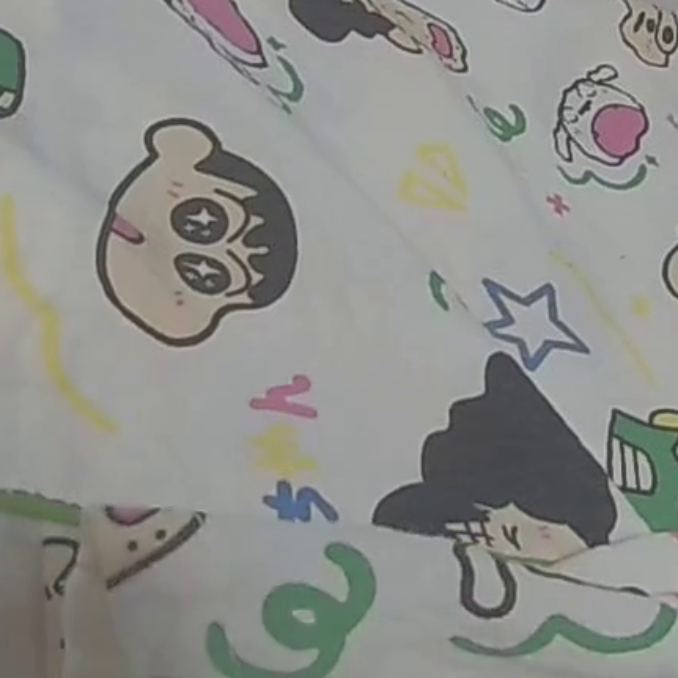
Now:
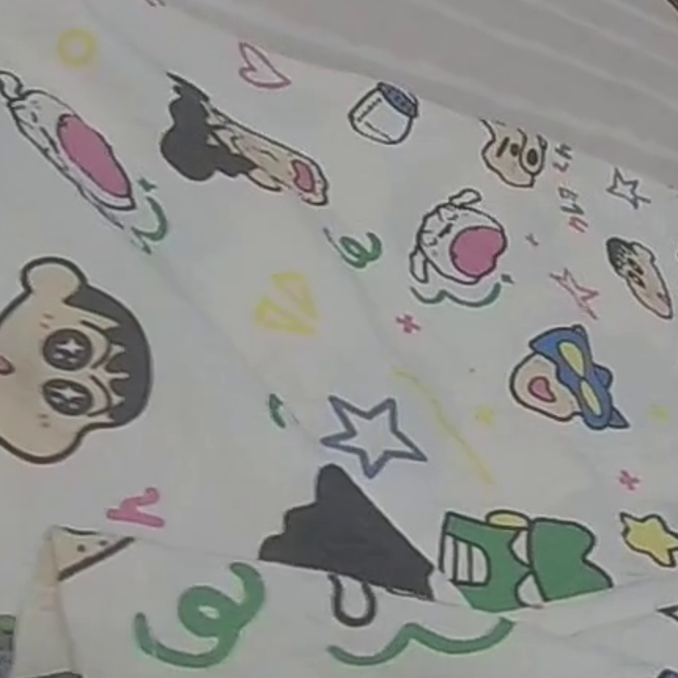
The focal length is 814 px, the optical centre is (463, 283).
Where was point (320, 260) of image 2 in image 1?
[465, 131]
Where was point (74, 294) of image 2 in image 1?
[206, 159]
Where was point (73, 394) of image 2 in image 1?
[208, 270]
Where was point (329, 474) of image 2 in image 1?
[498, 361]
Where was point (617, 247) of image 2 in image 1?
out of view
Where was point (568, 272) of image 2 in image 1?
out of view
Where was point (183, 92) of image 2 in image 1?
out of view
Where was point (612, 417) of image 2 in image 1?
out of view
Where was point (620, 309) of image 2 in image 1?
out of view
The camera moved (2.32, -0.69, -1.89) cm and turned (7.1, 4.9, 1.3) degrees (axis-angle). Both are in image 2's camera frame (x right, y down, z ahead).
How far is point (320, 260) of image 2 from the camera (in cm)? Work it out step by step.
Match in image 1: (465, 131)
Lens distortion: small
Without the rotation = (465, 131) rotated by (-7.1, -4.9, -1.3) degrees = (393, 234)
Shift in x = 393 − 320 = 73 px
Pixels from centre = 393 − 463 = -70 px
Depth = (focal length × move right − pixels from centre × move ahead) ÷ shift = (814 × 2.32 − (-70) × (-1.89)) ÷ 73 = (1888.48 − 132.3) ÷ 73 = 1756.18 ÷ 73 = 24.1 cm
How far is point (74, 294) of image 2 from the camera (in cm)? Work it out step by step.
Match in image 1: (206, 159)
Lens distortion: too large to triangulate
Depth ≈ 17.6 cm
